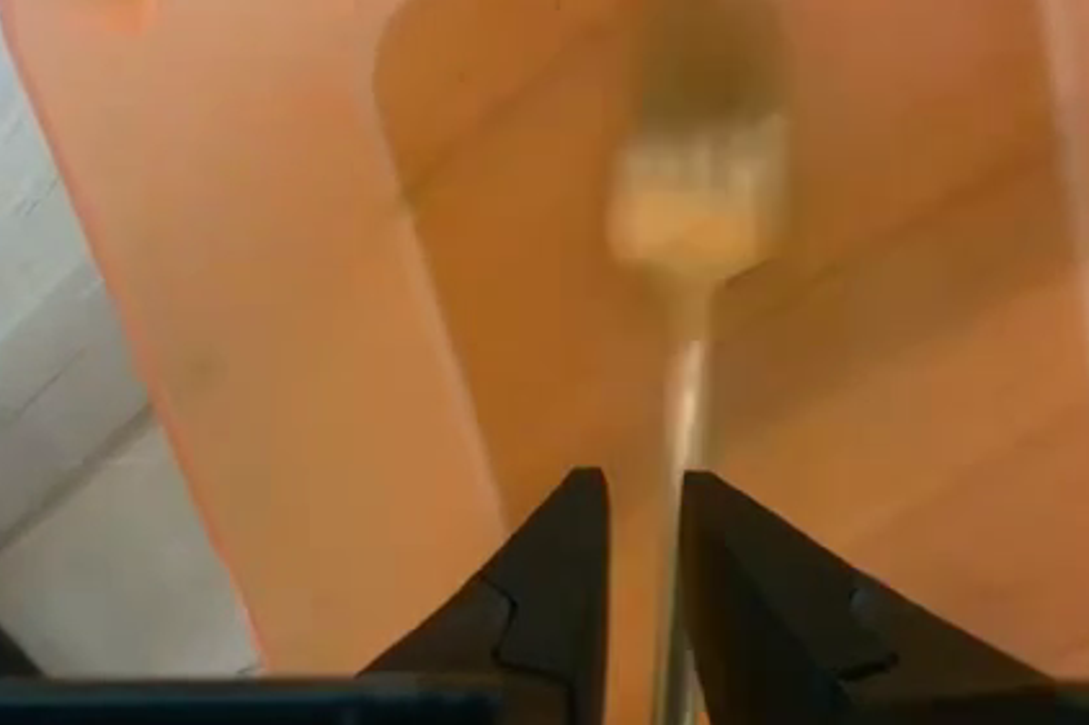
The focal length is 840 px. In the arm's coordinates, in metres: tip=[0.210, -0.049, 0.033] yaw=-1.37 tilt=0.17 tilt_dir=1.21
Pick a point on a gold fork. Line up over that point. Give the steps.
Gold fork: at (695, 274)
Spot straight below the gripper: (659, 400)
Offset right in the picture: about 0.006 m
Offset up in the picture: about 0.023 m
Picture right, in the arm's axes = (cos(yaw), sin(yaw)) = (cos(-1.37), sin(-1.37)) = (0.199, -0.980)
Picture up, in the arm's axes = (-sin(yaw), cos(yaw)) = (0.980, 0.199)
Move = offset right * picture right + offset up * picture up = 0.006 * (0.199, -0.980) + 0.023 * (0.980, 0.199) = (0.024, -0.001) m
Goal = tip + move = (0.210, -0.049) + (0.024, -0.001) = (0.234, -0.050) m
Length of the move = sqrt(0.024^2 + (-0.001)^2) = 0.024 m
Lined up already (within 0.02 m)? 0.024 >= 0.02, so no
